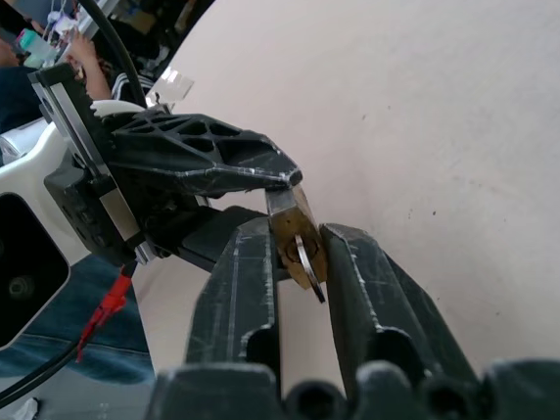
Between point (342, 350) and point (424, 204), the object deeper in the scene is point (424, 204).
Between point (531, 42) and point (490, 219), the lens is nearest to point (490, 219).
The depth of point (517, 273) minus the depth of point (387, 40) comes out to -12.0 cm.
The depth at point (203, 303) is 6.6 cm.
